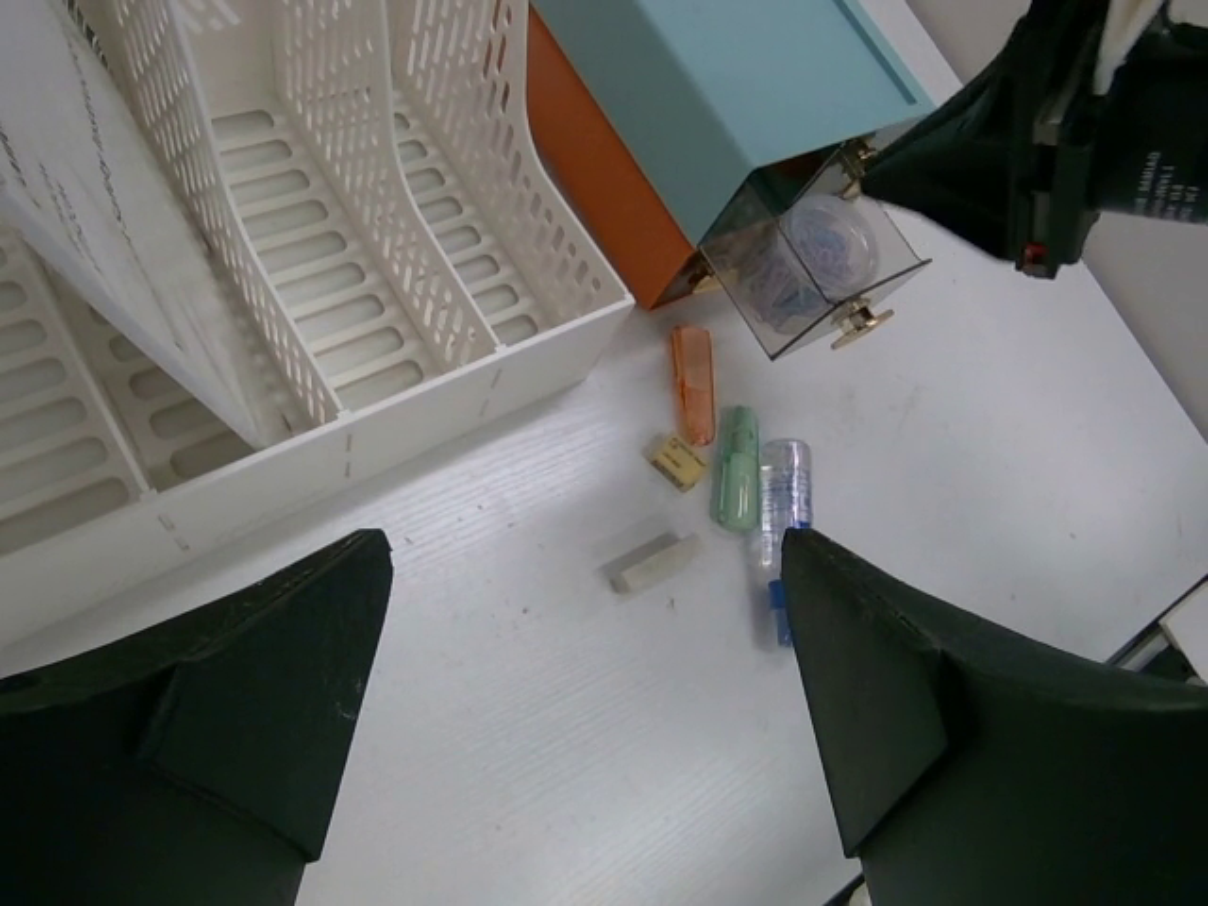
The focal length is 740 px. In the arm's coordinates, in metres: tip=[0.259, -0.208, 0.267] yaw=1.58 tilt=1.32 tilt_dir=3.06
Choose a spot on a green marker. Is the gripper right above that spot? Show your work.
Green marker: pixel (737, 491)
Where the gripper would land: (432, 694)
Offset right in the picture ≈ 0.175 m
Offset up in the picture ≈ 0.125 m
Picture right, in the arm's axes = (cos(yaw), sin(yaw)) = (cos(1.58), sin(1.58)) = (-0.009, 1.000)
Picture up, in the arm's axes = (-sin(yaw), cos(yaw)) = (-1.000, -0.009)
Move = offset right * picture right + offset up * picture up = 0.175 * (-0.009, 1.000) + 0.125 * (-1.000, -0.009) = (-0.127, 0.174) m
Target = tip + move = (0.259, -0.208) + (-0.127, 0.174) = (0.132, -0.034) m
Length of the move = sqrt((-0.127)^2 + 0.174^2) = 0.215 m
Lined up (within 0.02 m)? 0.215 >= 0.02, so no
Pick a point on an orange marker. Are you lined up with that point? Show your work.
Orange marker: pixel (689, 340)
Where the gripper would land: (432, 694)
Offset right in the picture ≈ 0.145 m
Offset up in the picture ≈ 0.228 m
Picture right, in the arm's axes = (cos(yaw), sin(yaw)) = (cos(1.58), sin(1.58)) = (-0.009, 1.000)
Picture up, in the arm's axes = (-sin(yaw), cos(yaw)) = (-1.000, -0.009)
Move = offset right * picture right + offset up * picture up = 0.145 * (-0.009, 1.000) + 0.228 * (-1.000, -0.009) = (-0.229, 0.143) m
Target = tip + move = (0.259, -0.208) + (-0.229, 0.143) = (0.030, -0.065) m
Length of the move = sqrt((-0.229)^2 + 0.143^2) = 0.270 m
Lined up (within 0.02 m)? 0.270 >= 0.02, so no
